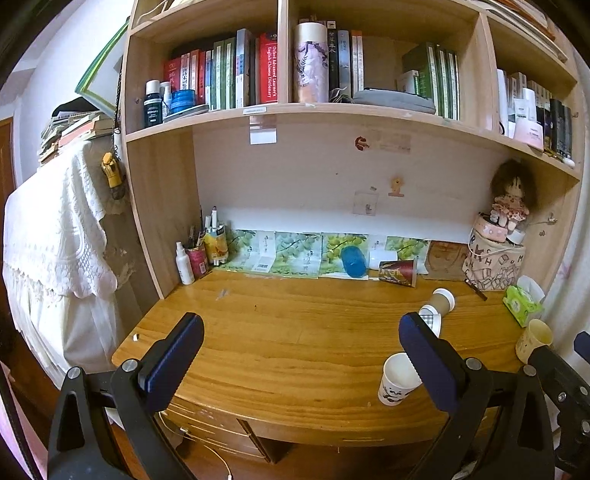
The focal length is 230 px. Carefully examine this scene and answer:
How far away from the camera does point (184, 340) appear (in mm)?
86

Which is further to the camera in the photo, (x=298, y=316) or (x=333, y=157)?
(x=333, y=157)

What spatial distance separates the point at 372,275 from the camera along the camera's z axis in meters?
0.691

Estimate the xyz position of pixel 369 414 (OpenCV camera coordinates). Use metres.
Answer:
(0.125, 0.295, 0.301)

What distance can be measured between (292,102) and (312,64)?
8.2 cm

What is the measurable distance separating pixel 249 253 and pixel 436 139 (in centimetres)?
72.7

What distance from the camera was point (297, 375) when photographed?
0.391 meters

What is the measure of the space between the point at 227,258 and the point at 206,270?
0.085 m

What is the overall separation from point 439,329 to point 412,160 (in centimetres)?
46.6

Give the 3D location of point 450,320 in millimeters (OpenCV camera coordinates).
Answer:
(403, 204, 481)

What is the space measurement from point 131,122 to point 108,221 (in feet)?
0.833

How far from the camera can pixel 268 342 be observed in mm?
470

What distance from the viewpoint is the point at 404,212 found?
666 millimetres

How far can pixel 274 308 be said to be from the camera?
0.574 meters

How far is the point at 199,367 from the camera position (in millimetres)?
397

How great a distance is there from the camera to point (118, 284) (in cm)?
47.9

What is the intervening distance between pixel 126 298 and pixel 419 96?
94.5 centimetres

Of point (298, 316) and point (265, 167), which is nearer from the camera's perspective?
point (298, 316)

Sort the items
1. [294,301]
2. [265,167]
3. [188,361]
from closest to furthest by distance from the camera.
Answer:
[188,361] → [294,301] → [265,167]

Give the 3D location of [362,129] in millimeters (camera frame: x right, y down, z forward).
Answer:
(190, -312, 589)

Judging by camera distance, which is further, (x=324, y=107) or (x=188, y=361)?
(x=324, y=107)

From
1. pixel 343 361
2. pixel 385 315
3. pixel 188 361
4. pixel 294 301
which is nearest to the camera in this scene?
pixel 188 361

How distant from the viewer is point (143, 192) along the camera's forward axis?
19.35 inches
